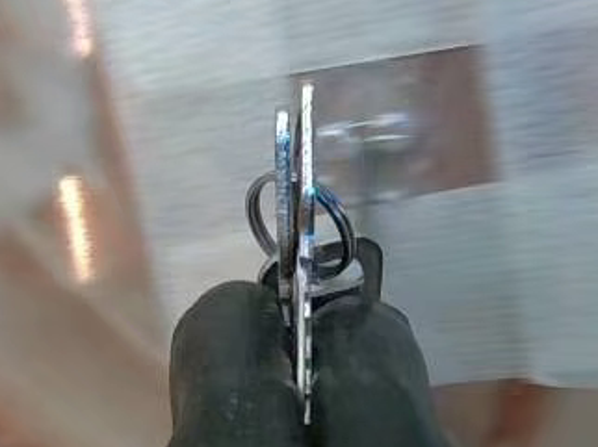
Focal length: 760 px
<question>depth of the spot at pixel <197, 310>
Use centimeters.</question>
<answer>Roughly 10.2 centimeters.</answer>
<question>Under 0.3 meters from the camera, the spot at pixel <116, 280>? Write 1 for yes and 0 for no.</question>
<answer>1</answer>
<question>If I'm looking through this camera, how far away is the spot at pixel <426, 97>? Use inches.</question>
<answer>Roughly 4.8 inches.</answer>
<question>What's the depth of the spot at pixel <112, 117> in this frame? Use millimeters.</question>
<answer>Roughly 141 millimeters.</answer>
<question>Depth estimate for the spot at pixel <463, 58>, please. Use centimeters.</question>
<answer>Roughly 12.0 centimeters.</answer>
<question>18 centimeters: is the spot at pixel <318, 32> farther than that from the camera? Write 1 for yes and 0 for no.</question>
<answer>0</answer>
